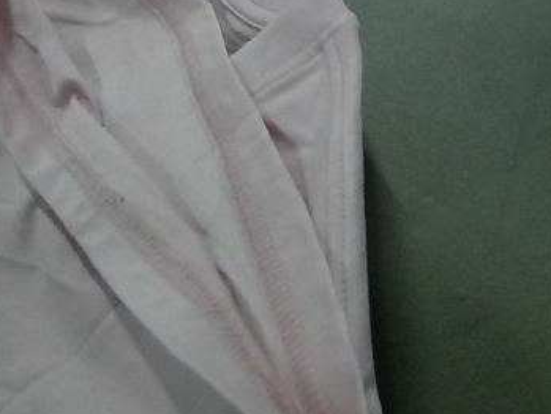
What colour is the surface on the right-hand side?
Dark green

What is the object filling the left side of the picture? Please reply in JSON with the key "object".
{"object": "folded fabric, possibly a garment"}

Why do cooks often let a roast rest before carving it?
Resting helps the meat hold on to its juices, so less runs out when it is cut.

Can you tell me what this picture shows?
A close-up of a pale, folded piece of fabric with stitched edges, lying on a plain darker surface.

Give me the depth of the point at (x=158, y=272). I need it in cm.
24.0 centimetres

Not the pixel distance, the real one: how far is the spot at (x=19, y=163) from the point at (x=158, y=272), in cm?
6.8 centimetres

